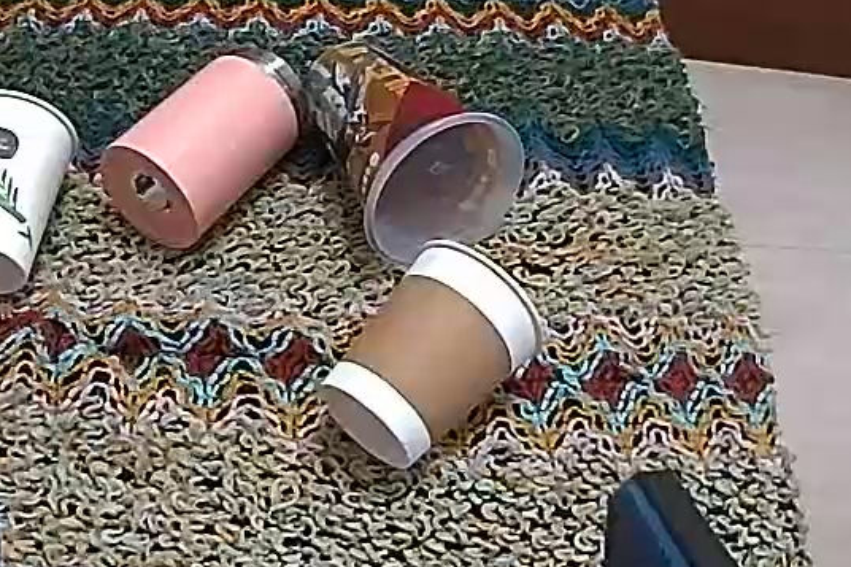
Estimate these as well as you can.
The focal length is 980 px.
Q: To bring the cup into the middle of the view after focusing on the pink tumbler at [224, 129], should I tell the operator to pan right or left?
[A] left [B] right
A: B
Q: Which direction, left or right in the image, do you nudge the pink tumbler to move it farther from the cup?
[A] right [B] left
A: B
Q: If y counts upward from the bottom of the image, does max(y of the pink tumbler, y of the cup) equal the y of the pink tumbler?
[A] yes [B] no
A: A
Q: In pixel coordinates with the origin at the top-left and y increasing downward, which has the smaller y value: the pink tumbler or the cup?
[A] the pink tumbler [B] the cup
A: A
